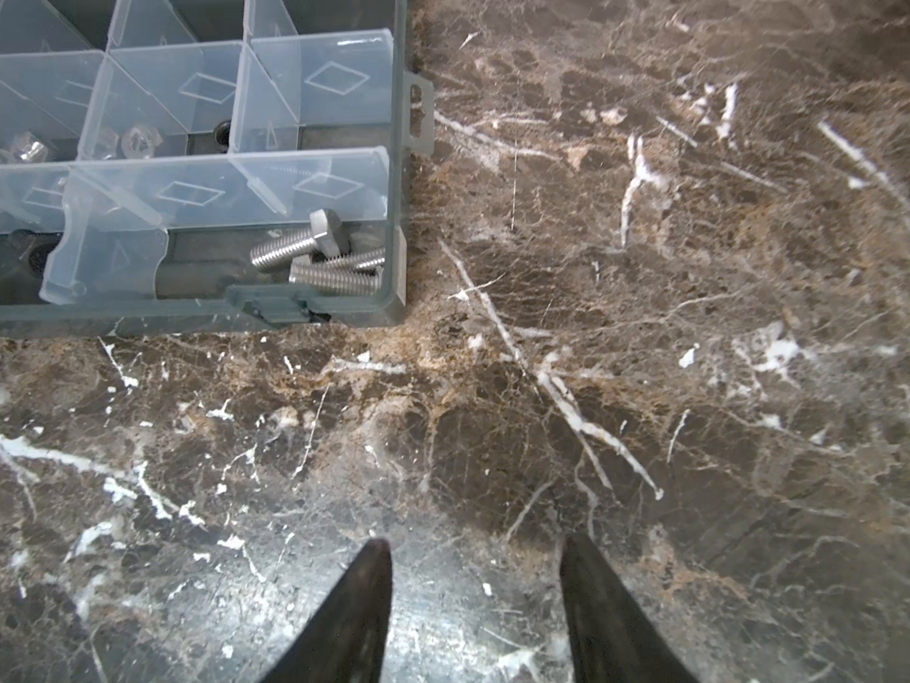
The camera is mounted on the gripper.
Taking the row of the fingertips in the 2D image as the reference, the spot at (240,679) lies below it.
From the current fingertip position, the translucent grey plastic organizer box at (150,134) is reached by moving 17.9 centimeters to the left, 8.6 centimeters up and 17.8 centimeters forward.
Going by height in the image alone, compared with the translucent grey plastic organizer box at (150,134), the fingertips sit lower.
